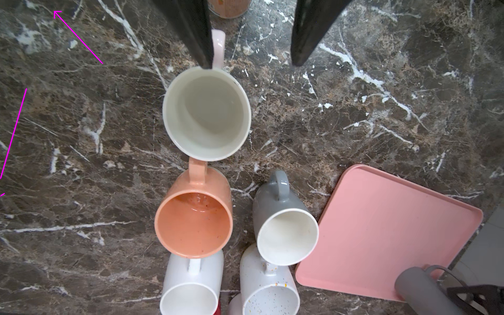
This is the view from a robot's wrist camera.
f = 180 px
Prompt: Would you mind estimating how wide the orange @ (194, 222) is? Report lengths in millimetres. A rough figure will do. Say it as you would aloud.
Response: eighty-nine millimetres

